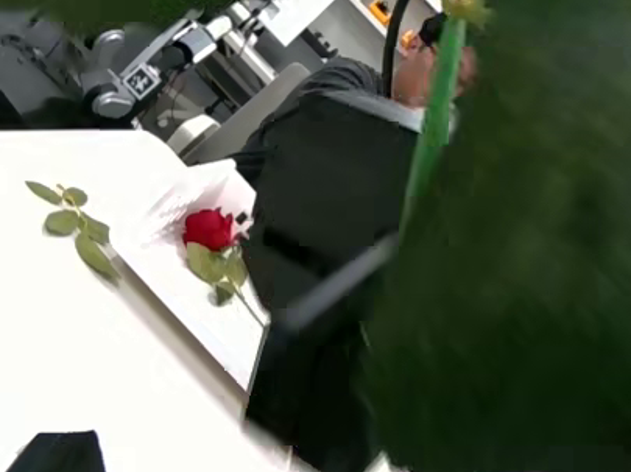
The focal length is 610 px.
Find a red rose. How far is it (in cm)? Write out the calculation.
Position in the image: (209, 228)
Edges: (184, 229), (231, 229)
Span in pixels = 231 − 184 = 47 px
Actual span ≈ 6.5 cm
Distance from the camera = focal length × actual span ÷ span in pixels = 610 × 6.5 ÷ 47 = 84.4 cm
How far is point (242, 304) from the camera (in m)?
0.868
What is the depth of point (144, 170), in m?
0.976
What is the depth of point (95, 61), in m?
2.089
